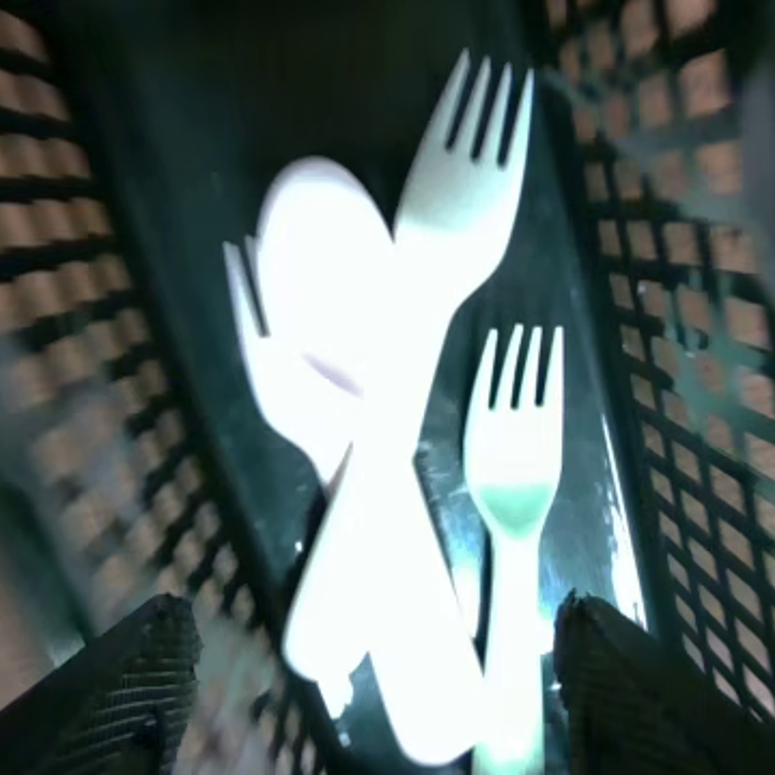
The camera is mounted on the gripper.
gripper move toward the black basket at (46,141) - left 6.2 centimetres, up 5.6 centimetres and forward 7.2 centimetres
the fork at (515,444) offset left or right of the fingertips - right 3.8 centimetres
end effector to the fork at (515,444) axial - 8.4 centimetres
